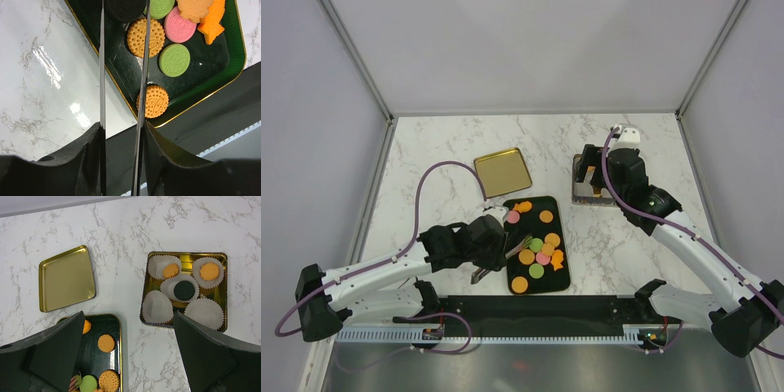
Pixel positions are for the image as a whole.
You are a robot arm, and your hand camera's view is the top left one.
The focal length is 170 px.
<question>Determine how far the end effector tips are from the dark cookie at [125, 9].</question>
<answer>13cm</answer>
